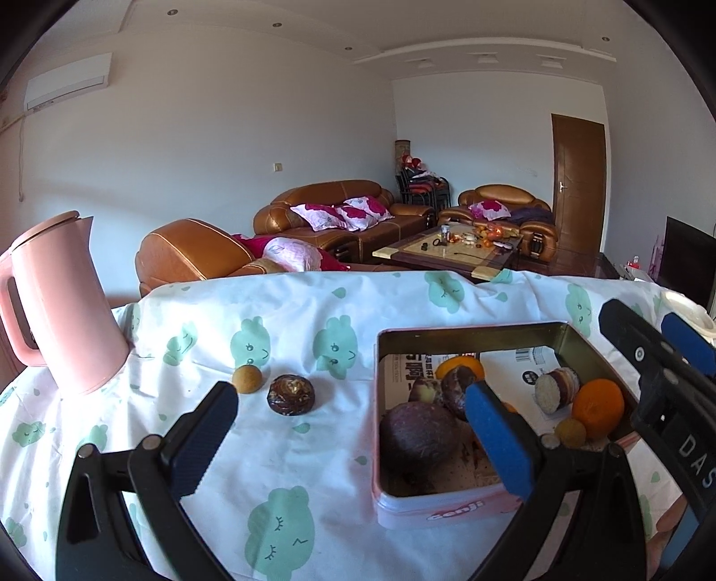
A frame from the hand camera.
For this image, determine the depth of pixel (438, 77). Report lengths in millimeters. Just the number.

3148

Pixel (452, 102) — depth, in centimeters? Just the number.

325.3

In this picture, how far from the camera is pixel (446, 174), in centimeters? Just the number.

385.3

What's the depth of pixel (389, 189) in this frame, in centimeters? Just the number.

412.0

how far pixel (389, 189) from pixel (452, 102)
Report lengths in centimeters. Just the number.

190.0

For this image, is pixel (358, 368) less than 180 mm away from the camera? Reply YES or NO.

NO

